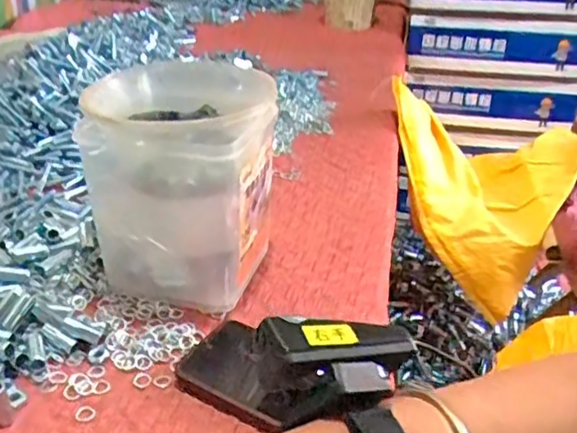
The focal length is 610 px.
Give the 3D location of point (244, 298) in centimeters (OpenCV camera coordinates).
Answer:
(-4.3, 7.9, 58.8)

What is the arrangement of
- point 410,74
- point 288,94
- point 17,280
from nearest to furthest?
point 17,280
point 288,94
point 410,74

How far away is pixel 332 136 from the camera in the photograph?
0.923 m

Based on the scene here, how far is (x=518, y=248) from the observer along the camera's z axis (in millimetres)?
918

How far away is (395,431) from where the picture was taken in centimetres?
25.0

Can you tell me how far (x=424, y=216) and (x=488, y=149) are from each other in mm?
610

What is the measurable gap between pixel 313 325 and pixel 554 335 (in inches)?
27.18

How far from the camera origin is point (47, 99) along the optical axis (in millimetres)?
862

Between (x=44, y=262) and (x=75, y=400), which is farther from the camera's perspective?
(x=44, y=262)

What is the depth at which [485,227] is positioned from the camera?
0.936m

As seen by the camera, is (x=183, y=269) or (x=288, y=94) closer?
(x=183, y=269)

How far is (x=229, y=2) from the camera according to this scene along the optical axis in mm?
1596

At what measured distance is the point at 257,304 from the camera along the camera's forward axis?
57.4cm

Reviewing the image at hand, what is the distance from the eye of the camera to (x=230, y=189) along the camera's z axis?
0.518 meters

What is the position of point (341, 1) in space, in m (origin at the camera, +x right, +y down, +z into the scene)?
(0.123, -0.502, 1.413)

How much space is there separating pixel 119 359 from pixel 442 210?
588 mm

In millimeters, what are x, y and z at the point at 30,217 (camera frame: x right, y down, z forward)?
(-283, 1, 664)

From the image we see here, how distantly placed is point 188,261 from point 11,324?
0.543 feet

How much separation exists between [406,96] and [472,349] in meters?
0.462

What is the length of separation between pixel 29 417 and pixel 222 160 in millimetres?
245

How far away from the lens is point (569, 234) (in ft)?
2.945

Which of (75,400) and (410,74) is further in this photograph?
(410,74)

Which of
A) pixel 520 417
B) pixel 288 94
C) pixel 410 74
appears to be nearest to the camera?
pixel 520 417
